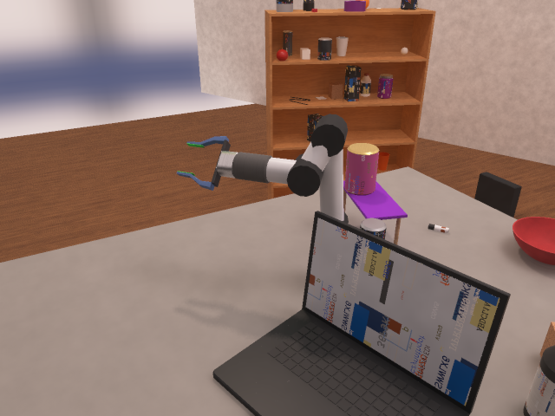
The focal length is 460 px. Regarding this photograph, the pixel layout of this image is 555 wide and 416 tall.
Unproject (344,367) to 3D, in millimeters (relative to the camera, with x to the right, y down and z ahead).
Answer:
(112, 265, 759)

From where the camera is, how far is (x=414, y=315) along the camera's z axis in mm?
711

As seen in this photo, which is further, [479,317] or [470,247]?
[470,247]

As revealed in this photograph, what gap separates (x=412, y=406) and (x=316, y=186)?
1.249 feet

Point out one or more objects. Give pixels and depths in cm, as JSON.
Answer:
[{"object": "can", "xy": [362, 168], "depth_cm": 106.1}, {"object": "laptop", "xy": [371, 335], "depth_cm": 78.0}]

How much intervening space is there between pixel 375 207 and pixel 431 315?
38.9cm

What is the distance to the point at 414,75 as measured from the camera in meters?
2.684

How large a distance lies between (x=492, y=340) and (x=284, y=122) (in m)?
2.339

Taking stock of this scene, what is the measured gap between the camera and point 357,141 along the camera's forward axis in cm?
273.9

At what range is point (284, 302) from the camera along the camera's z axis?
3.041 feet

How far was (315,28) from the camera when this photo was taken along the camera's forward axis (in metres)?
2.605

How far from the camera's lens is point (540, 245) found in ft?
3.619

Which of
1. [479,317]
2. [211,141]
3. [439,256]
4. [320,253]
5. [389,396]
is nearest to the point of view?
[479,317]

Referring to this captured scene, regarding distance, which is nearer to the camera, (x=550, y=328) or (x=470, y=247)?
(x=550, y=328)

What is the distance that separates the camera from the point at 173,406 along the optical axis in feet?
2.314

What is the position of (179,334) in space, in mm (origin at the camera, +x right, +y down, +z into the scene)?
(-182, 235, 845)

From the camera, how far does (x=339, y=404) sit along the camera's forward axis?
69.2 centimetres

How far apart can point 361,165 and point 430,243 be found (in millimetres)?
269
